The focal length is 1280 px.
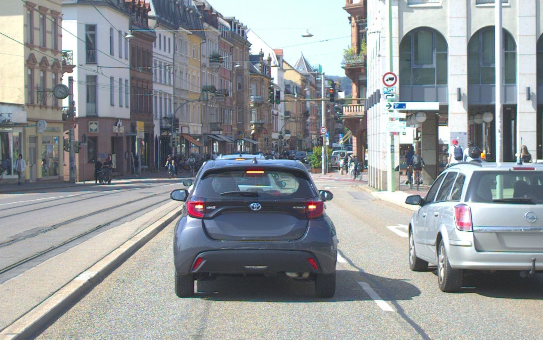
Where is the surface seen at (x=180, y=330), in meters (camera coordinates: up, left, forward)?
(-1.39, 0.80, 11.18)

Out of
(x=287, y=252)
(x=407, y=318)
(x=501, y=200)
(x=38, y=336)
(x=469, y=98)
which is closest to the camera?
(x=38, y=336)

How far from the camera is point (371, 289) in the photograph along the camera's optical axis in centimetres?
1477

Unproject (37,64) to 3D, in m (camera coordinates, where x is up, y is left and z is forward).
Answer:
(6.21, 13.88, 75.71)

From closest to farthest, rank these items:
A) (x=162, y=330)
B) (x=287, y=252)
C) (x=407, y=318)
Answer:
(x=162, y=330) < (x=407, y=318) < (x=287, y=252)

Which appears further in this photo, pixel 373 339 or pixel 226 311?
pixel 226 311

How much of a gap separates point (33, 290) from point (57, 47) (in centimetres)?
6704

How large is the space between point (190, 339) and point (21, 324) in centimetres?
145

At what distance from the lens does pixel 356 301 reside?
13534mm

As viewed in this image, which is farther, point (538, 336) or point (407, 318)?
point (407, 318)

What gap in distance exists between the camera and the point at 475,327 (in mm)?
11589

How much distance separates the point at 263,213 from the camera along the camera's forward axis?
13.2 meters

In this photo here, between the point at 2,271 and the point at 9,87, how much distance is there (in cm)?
6080

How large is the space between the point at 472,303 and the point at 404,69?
40.6m

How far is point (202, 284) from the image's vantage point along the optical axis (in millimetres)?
13368

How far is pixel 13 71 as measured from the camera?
75562 mm

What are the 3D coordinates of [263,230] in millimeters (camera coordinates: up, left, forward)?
(-625, 83, 13236)

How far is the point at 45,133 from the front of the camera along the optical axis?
253 ft

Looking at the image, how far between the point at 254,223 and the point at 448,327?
8.48 feet

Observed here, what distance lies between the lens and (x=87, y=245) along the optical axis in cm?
2068

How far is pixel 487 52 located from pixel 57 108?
33903 millimetres

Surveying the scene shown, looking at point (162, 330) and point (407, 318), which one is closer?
point (162, 330)

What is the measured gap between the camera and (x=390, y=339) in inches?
422
